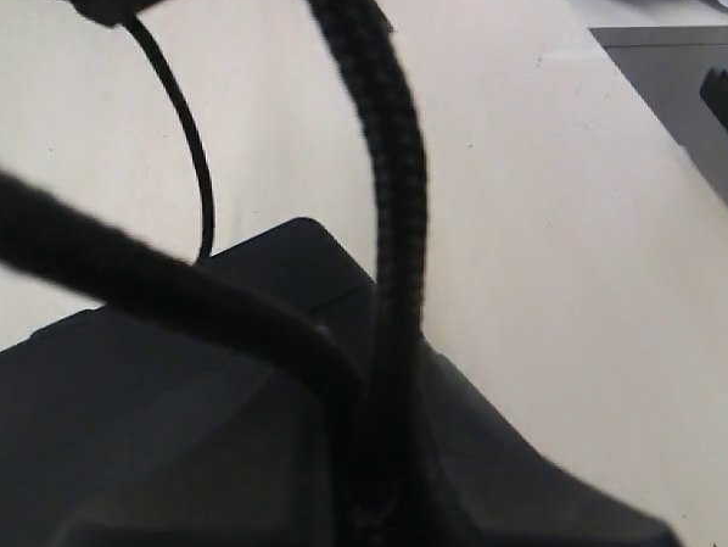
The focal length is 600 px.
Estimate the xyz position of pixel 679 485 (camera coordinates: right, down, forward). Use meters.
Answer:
(0.149, 0.099, 0.290)

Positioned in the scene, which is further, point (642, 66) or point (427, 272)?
point (642, 66)

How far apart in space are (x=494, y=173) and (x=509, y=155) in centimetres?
2.6

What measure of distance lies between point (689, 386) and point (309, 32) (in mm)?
442

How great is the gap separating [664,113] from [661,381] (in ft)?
0.90

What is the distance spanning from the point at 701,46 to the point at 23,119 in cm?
84.3

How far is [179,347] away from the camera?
27.1cm

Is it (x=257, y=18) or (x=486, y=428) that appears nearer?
(x=486, y=428)

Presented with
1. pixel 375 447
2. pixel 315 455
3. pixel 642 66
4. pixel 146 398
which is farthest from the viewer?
pixel 642 66

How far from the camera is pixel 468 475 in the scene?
0.07 meters

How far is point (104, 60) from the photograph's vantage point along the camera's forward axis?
1.743 feet

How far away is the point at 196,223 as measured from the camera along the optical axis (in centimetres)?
40.1

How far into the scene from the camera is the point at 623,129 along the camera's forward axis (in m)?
0.47

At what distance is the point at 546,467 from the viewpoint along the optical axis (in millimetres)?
71

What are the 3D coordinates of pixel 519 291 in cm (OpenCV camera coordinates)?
(9.4, 1.1, 36.4)

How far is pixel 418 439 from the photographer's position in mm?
80

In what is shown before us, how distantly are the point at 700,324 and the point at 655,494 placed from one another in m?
0.11

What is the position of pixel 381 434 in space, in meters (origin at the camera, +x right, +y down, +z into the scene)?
(0.003, 0.025, 0.096)

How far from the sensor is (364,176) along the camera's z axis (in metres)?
0.43

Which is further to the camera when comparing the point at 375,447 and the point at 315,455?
the point at 375,447

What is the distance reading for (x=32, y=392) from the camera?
256 mm

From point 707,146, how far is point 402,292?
472 mm

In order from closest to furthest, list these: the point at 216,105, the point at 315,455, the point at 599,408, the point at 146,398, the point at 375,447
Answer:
the point at 315,455, the point at 375,447, the point at 146,398, the point at 599,408, the point at 216,105
